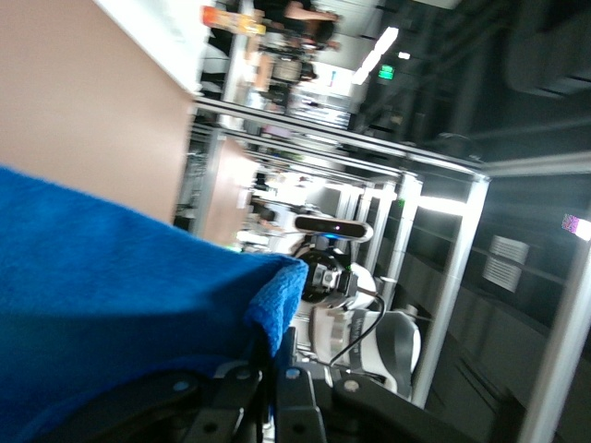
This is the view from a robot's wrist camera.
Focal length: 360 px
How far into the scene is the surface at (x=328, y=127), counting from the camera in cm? 135.7 cm
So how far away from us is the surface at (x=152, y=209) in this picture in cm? 118.0 cm
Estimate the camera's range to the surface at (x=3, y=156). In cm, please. 51.5 cm
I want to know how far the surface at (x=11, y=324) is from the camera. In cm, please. 12.3 cm
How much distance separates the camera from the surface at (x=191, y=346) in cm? 13.5 cm
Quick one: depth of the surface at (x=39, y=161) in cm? 59.1 cm
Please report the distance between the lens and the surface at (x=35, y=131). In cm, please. 56.7 cm
